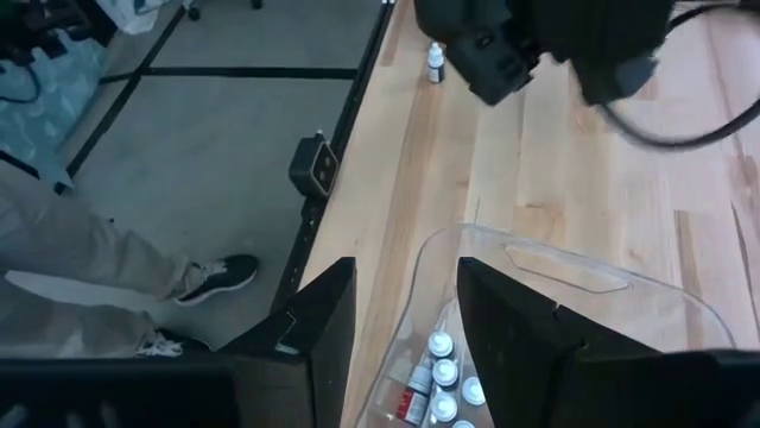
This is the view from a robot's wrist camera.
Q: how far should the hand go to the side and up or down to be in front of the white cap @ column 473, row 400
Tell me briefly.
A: Move 5.5 centimeters right and 16.1 centimeters down.
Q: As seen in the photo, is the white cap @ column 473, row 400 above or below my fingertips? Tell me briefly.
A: The white cap @ column 473, row 400 appears below the fingertips in the photo.
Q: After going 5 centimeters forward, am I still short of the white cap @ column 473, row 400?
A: yes
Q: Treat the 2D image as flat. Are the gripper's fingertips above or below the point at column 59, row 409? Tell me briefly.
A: The gripper's fingertips appear above the point at column 59, row 409 in the 2D image.
